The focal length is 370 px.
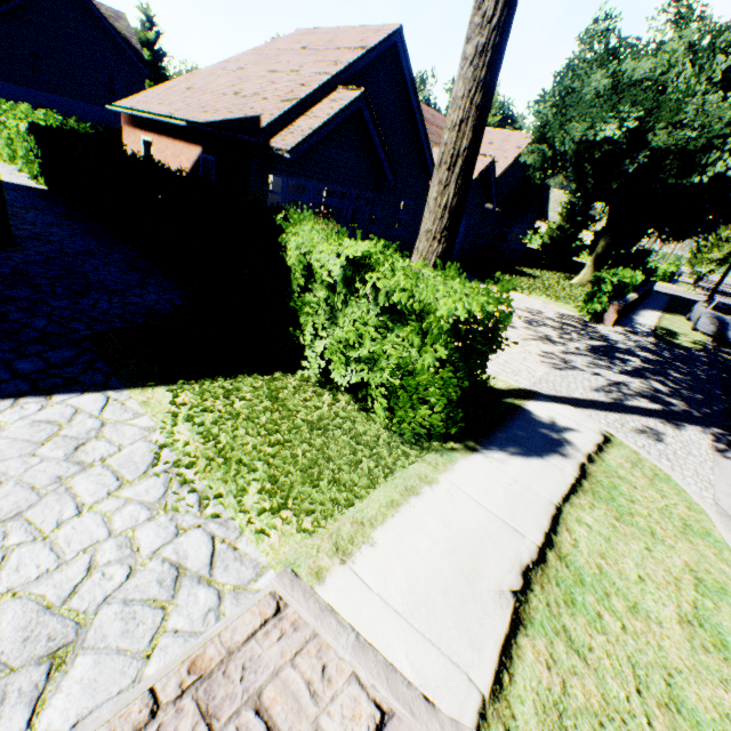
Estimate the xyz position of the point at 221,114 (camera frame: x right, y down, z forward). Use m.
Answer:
(-4.76, -8.26, 12.05)

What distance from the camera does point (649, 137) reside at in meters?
16.5

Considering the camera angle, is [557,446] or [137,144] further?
[137,144]

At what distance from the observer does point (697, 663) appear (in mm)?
3061

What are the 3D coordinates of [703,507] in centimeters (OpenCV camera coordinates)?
(463, 195, 502)

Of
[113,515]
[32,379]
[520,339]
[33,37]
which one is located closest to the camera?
[113,515]

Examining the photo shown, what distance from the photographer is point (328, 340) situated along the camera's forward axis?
17.3ft

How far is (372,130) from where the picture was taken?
39.7ft

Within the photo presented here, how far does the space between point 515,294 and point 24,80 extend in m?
38.6

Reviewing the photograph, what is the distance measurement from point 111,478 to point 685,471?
804 cm

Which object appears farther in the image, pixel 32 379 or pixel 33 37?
pixel 33 37

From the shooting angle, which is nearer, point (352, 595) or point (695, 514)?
point (352, 595)

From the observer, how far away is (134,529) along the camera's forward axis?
3125 millimetres

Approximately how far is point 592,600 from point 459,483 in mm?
1580

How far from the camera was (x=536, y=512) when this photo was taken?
4230 mm

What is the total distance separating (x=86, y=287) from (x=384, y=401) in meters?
6.50

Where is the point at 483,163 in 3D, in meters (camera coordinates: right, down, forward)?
(5.92, -10.09, 18.30)

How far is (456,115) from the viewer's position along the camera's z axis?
4.52 meters

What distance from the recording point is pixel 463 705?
96.5 inches

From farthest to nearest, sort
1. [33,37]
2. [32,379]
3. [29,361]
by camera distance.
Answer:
[33,37] → [29,361] → [32,379]

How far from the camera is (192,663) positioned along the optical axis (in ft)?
7.92

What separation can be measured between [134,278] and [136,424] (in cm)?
533

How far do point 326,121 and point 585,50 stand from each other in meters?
19.6
